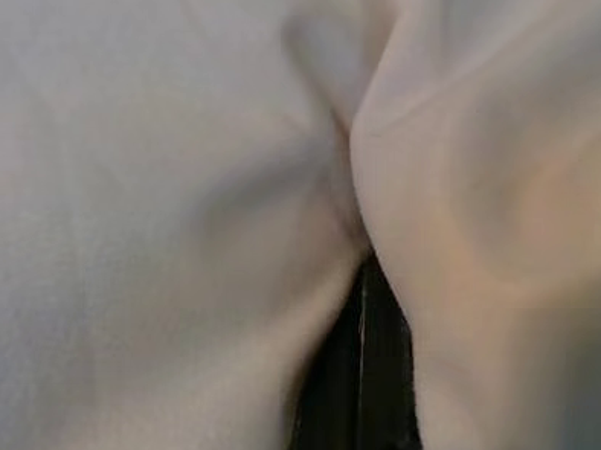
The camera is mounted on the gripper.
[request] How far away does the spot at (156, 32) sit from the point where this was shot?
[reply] 4.0 in
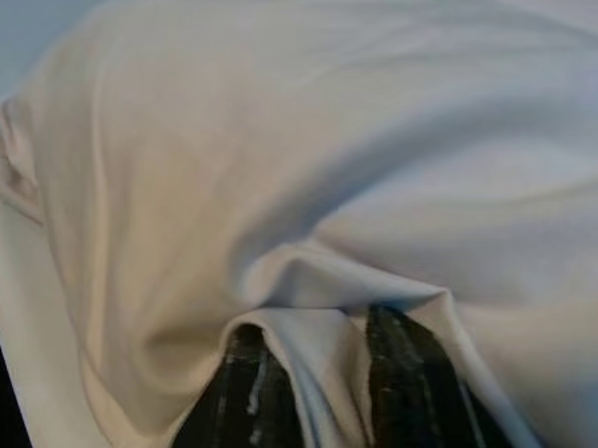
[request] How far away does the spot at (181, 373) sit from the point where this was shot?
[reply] 4.2 in
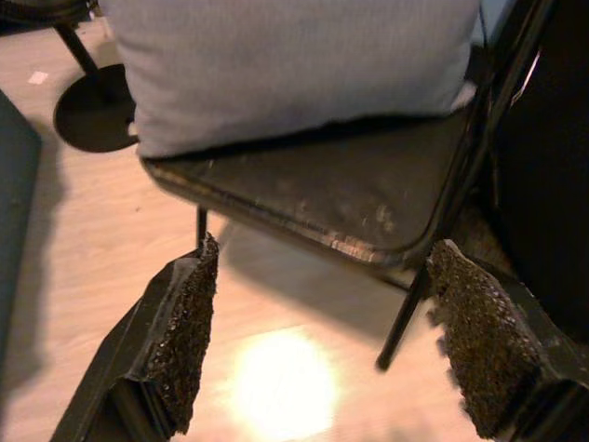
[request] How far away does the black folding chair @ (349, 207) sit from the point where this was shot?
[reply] 15.8 in
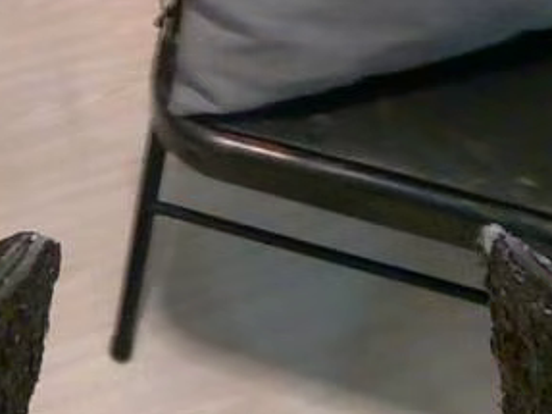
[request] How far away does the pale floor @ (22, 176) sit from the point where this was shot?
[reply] 34.3 in
